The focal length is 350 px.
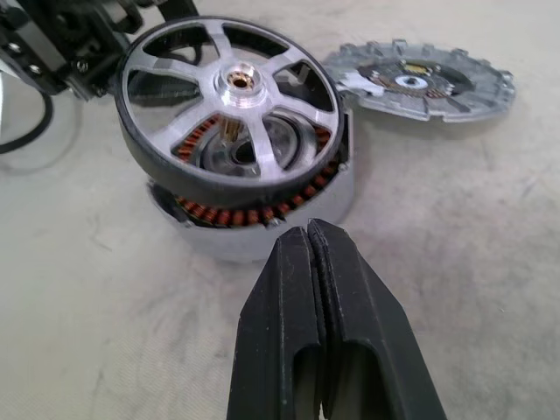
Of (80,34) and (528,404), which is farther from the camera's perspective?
(80,34)

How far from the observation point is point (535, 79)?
0.563 feet

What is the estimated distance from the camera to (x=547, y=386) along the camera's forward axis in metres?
0.099

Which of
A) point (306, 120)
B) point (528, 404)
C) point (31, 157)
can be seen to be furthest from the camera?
point (31, 157)

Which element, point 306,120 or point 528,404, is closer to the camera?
point 528,404

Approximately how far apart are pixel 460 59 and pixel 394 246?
118 millimetres

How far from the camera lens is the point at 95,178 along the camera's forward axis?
0.196 meters

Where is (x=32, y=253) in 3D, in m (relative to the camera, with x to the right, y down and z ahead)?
(-0.122, 0.022, 0.171)

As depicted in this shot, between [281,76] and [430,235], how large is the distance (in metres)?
0.090

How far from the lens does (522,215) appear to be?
0.430ft

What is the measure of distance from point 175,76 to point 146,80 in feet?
0.045

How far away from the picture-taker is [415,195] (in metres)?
0.146

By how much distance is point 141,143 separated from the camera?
0.366 ft

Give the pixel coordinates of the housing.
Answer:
(302, 226)

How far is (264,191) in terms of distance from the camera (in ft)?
0.388

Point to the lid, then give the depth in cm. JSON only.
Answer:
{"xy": [421, 81], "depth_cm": 17.1}

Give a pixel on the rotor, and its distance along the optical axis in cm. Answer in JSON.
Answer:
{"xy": [228, 110], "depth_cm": 12.2}

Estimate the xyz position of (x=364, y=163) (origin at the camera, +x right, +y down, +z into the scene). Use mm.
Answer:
(42, -22, 163)

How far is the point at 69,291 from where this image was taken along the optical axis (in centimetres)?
15.3

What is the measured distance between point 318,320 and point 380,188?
10.2 centimetres
